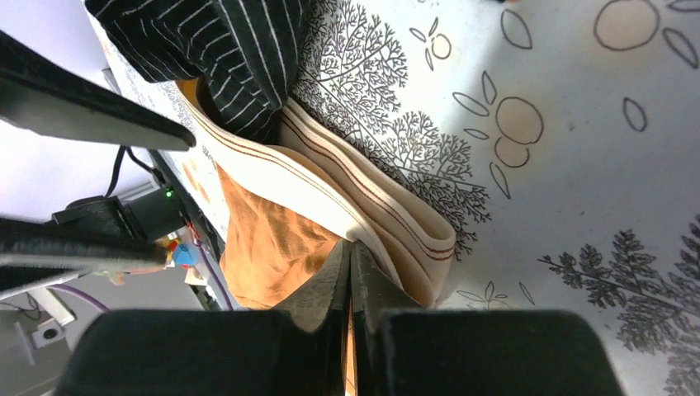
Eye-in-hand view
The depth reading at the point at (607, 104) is 6.2 cm.
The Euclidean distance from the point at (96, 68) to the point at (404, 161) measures 70.0 cm.
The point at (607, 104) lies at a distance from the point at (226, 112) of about 11.8 cm.
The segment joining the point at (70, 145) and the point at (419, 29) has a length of 78.8 cm.
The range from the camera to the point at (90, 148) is 68.0 cm.
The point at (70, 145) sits 65.5 cm from the camera.
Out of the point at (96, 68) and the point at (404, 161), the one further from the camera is the point at (96, 68).
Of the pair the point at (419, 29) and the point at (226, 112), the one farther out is the point at (226, 112).
